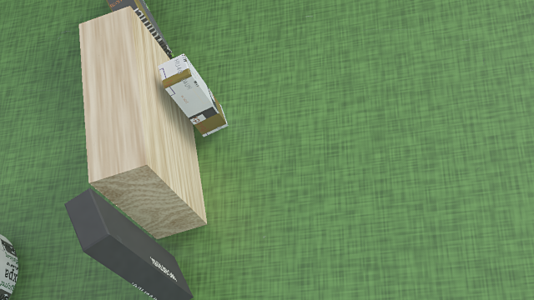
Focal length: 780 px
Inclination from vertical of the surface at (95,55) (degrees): 90°
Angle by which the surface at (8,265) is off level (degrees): 90°
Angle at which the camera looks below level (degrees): 58°
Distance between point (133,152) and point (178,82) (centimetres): 6.1 centimetres
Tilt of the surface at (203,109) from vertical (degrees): 0°
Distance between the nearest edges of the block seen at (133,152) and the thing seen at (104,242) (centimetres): 1.5 centimetres
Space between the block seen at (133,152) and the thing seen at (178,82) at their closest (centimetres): 0.4 centimetres
